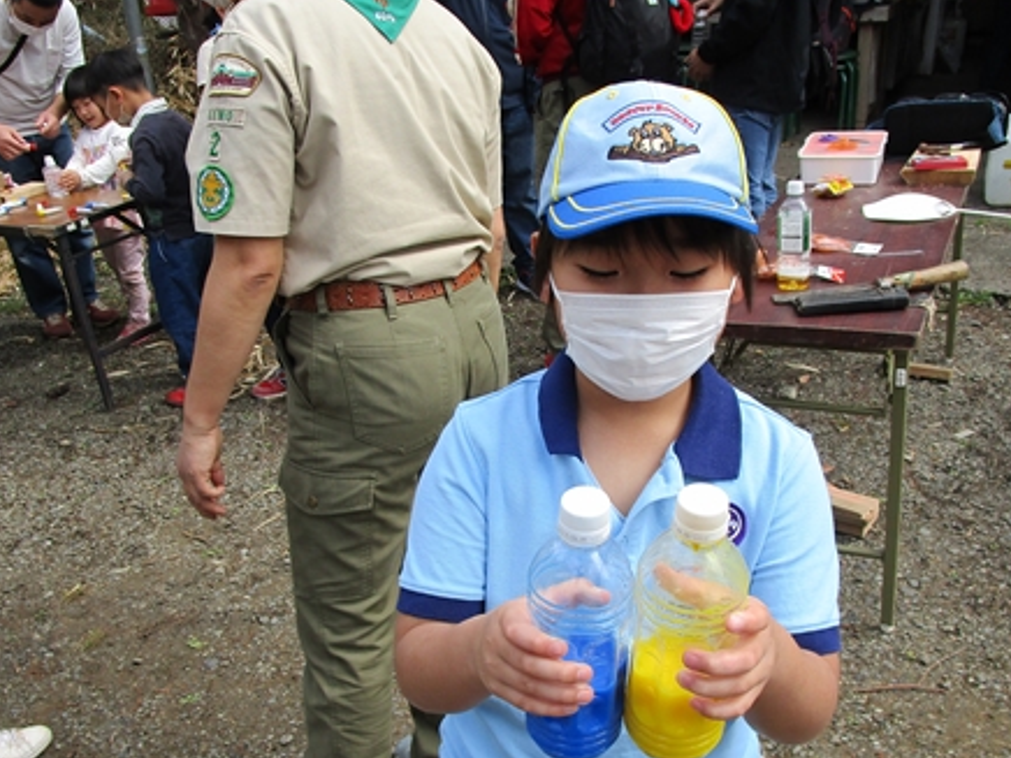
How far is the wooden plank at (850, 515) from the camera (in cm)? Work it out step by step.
Edge pixels: (827, 488), (880, 504)
Physical size ≈ 19.9 cm
Size in the image = √((880 − 827)² + (504 − 488)²) = 55 px
Focal length ≈ 1010 px
Distance = focal length × physical size ÷ size in the image = 1010 × 19.9 ÷ 55 = 365.4 cm
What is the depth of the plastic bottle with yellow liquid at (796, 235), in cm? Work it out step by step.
Edge pixels: (793, 179), (793, 291)
Physical size ≈ 37.7 cm
Size in the image = 291 − 179 = 112 px
Distance = focal length × physical size ÷ size in the image = 1010 × 37.7 ÷ 112 = 340.0 cm
